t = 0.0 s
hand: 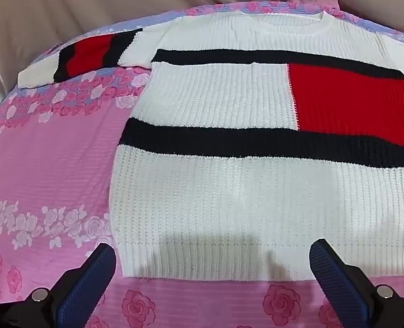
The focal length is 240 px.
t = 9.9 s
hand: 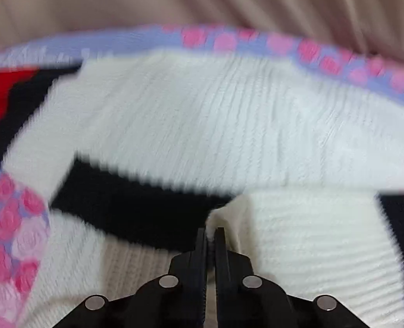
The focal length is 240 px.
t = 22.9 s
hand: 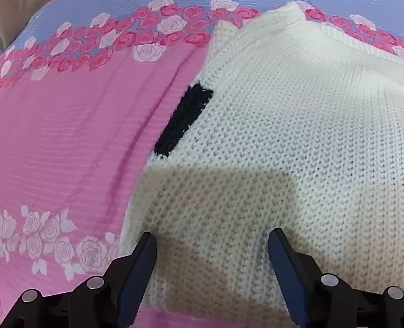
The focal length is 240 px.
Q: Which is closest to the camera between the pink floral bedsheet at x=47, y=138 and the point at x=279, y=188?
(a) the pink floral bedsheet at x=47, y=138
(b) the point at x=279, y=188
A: b
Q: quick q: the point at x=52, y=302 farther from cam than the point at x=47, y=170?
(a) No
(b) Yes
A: a
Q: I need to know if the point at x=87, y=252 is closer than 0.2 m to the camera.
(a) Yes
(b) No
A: a
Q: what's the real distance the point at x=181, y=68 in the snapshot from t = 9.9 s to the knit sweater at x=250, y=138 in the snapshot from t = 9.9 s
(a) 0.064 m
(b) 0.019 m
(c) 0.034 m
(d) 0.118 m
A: d
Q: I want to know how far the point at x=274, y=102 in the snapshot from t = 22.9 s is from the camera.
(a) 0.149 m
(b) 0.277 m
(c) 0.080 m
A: a
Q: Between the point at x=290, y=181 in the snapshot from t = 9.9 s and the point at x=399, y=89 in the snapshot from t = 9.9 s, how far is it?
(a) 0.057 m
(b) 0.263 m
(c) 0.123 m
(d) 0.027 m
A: b
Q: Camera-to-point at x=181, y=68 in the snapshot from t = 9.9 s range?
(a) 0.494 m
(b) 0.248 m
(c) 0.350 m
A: b
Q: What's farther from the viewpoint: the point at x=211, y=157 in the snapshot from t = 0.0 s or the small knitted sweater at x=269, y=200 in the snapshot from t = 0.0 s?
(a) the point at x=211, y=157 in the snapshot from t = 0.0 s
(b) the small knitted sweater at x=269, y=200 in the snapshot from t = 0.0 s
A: a
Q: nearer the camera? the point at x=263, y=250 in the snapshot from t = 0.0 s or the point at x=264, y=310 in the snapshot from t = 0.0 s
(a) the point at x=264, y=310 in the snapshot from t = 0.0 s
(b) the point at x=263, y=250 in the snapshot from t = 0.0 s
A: a
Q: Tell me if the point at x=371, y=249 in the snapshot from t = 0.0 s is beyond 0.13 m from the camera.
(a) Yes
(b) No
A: a
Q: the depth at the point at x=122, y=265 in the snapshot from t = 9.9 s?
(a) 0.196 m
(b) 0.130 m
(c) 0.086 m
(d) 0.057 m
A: b
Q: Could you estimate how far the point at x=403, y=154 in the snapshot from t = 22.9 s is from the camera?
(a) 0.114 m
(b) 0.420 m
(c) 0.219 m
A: a
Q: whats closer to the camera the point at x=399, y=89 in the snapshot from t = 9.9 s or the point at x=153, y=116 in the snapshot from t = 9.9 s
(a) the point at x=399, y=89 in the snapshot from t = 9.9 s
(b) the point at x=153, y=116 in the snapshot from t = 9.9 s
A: b
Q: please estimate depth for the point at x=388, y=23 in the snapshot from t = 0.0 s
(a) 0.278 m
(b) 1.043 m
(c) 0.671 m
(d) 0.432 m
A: d
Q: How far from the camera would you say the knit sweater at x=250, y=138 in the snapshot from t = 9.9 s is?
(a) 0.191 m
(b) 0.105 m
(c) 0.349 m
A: a
